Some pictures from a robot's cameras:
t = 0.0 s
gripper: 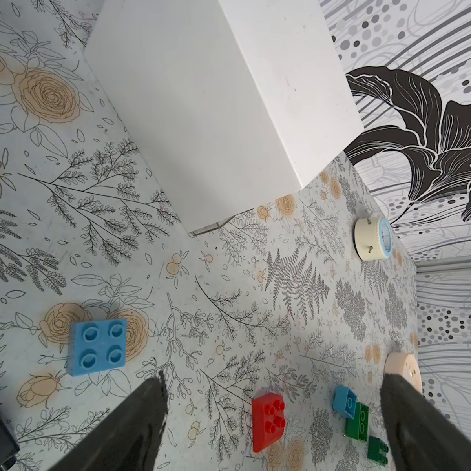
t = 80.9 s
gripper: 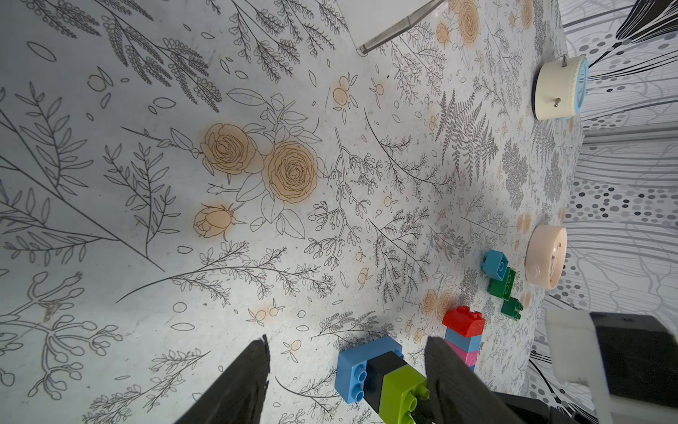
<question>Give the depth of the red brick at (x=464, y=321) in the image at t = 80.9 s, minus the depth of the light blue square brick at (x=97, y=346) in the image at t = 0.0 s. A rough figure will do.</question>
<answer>4 in</answer>
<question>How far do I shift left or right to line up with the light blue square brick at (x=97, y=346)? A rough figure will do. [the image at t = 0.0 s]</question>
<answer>left by 5 in</answer>
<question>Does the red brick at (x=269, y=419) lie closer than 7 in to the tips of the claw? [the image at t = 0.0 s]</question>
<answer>no</answer>
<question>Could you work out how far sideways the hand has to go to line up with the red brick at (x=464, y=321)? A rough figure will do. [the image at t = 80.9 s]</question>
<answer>right by 6 in</answer>
